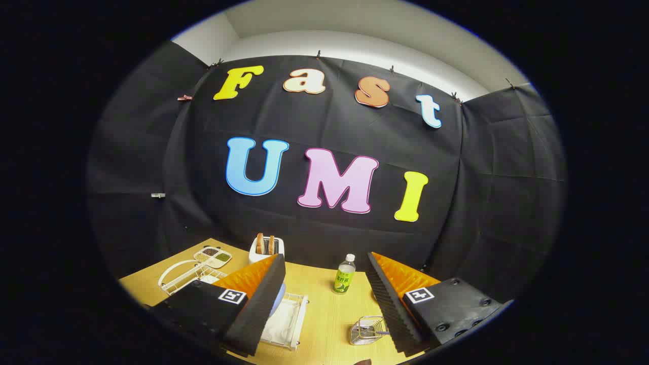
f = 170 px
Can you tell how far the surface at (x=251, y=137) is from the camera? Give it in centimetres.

approx. 70.3 centimetres

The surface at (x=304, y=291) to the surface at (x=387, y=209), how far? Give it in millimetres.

approx. 561 millimetres

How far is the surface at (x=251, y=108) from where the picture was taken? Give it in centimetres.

approx. 69.2 centimetres

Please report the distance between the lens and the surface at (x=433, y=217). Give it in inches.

approx. 31.6 inches

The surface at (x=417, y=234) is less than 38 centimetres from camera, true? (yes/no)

no

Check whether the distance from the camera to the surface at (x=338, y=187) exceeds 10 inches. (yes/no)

yes

